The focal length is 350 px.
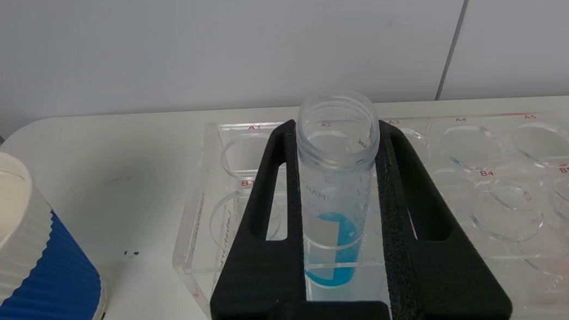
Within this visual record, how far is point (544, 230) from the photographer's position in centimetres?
21.6

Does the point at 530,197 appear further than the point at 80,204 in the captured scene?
No

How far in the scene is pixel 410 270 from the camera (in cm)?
7.2

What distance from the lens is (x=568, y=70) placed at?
29.7cm

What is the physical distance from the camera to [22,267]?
0.149 m

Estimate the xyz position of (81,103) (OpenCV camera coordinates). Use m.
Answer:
(-0.180, -0.051, 0.320)

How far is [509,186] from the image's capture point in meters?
0.231

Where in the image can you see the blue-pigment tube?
[337, 189]

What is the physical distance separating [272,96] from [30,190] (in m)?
0.202

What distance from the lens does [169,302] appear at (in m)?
0.216

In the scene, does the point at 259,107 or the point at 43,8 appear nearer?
the point at 43,8

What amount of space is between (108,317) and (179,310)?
0.135 feet

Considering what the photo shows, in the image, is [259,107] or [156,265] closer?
[156,265]

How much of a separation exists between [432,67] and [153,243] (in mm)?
258

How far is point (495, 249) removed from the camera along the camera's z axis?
0.212 m

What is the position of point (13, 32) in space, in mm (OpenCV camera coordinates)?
(-200, -94, 266)

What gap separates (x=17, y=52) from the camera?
0.915 ft

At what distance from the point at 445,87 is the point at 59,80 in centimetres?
33.5
